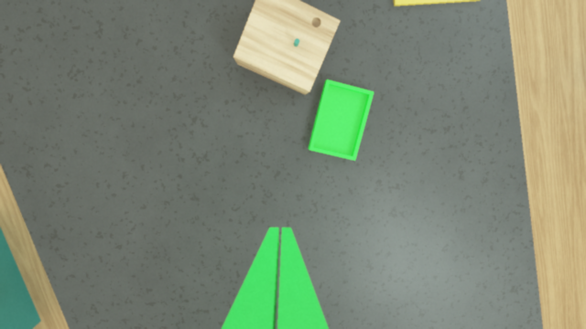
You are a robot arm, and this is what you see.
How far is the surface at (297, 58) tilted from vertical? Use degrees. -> 90
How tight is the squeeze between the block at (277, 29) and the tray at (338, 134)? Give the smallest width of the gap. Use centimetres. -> 1.5
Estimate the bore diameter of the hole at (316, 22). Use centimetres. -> 1.0
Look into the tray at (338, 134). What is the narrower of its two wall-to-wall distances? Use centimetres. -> 4.9
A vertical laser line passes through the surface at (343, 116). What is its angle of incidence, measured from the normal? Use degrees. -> 0
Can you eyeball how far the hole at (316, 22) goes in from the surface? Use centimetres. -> 0.6
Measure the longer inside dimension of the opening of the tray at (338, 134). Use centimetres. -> 7.5
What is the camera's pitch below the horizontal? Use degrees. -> 80
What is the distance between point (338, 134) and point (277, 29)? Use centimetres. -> 13.6
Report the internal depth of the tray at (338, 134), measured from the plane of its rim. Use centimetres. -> 0.8
